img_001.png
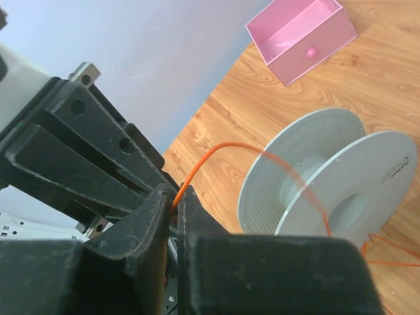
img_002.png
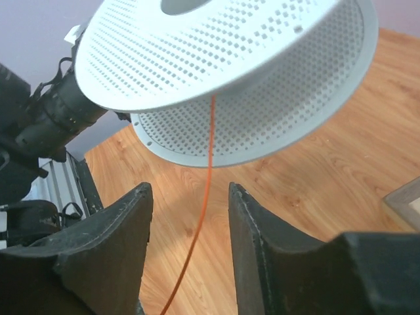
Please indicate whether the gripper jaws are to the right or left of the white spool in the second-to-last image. left
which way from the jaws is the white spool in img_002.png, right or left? right
